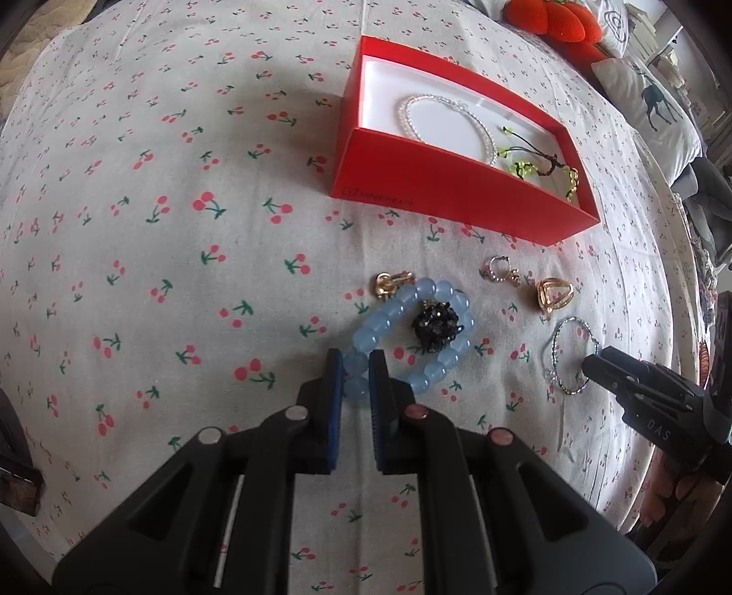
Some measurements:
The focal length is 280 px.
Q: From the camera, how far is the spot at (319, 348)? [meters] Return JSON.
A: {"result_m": 0.126}
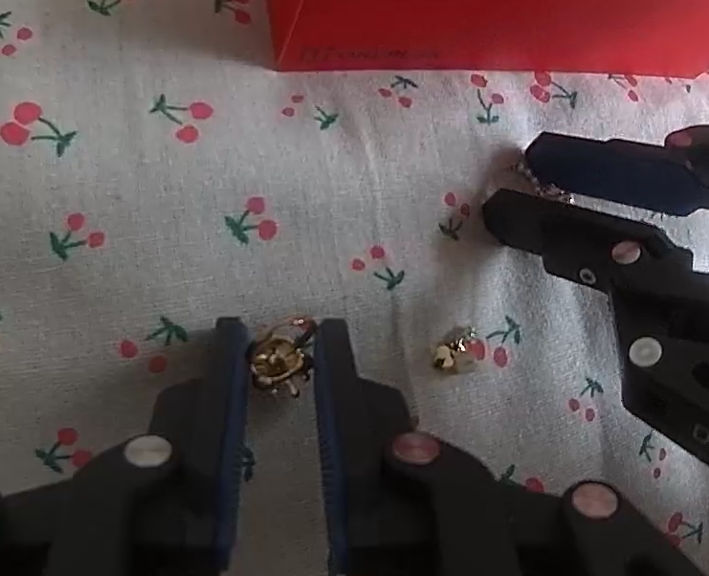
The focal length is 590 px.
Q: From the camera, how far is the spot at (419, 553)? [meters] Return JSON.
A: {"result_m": 0.074}
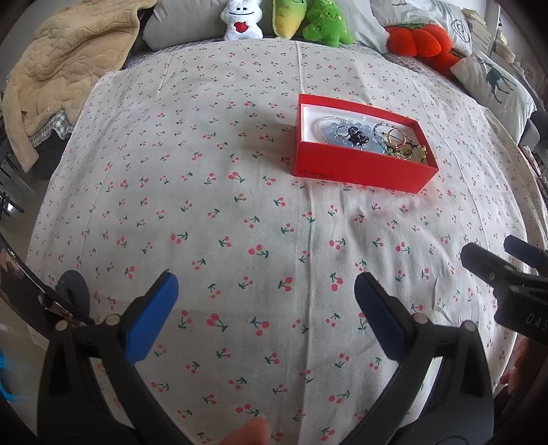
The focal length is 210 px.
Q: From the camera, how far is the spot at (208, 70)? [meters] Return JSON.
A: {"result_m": 0.351}
